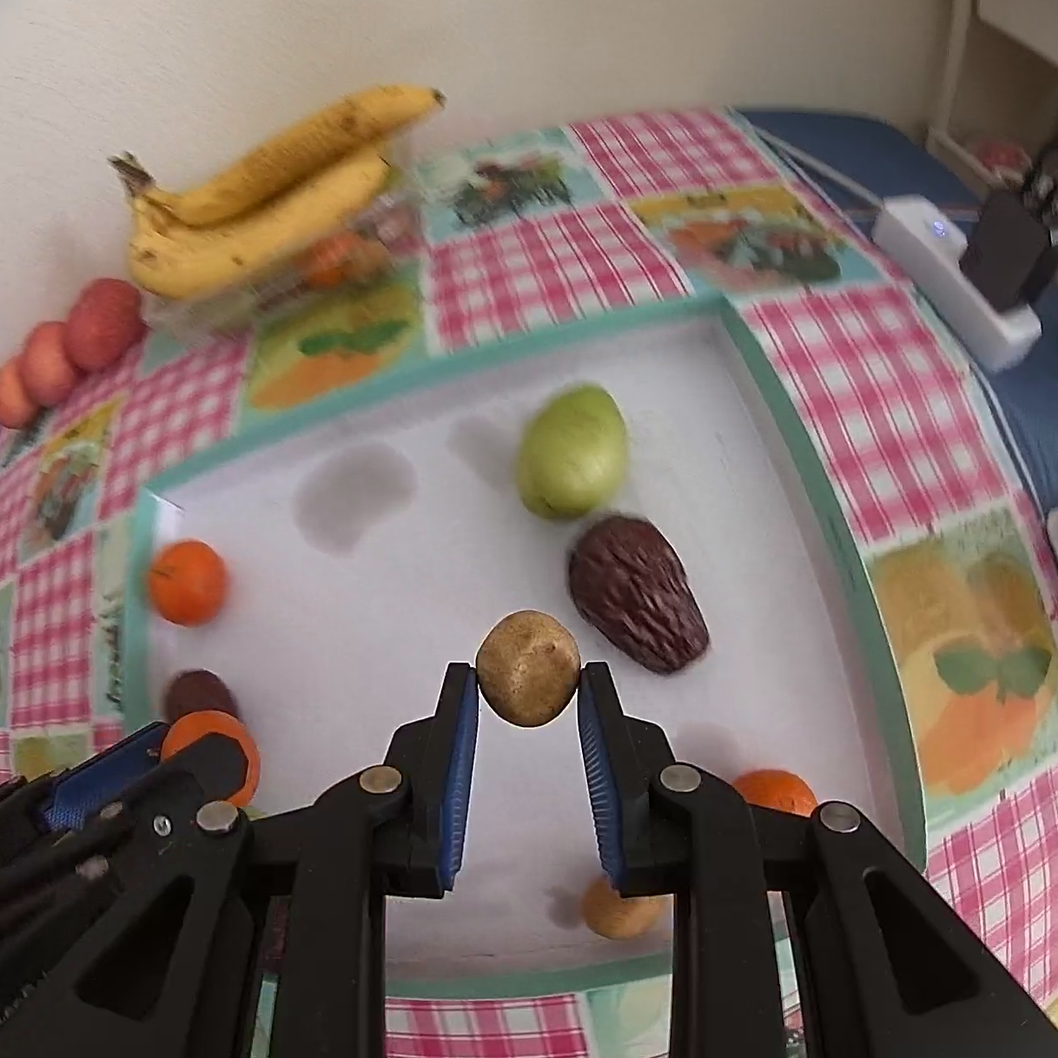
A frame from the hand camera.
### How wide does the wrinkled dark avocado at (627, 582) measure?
My estimate is 3.3 centimetres.

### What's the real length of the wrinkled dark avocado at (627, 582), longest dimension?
That's around 5.3 centimetres.

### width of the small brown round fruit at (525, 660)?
Roughly 2.3 centimetres.

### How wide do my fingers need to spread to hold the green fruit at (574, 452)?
Looks like 4.2 centimetres.

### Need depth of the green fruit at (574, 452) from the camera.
It's roughly 17.1 centimetres from the lens.

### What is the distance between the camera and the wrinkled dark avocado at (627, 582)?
Somewhere near 15.8 centimetres.

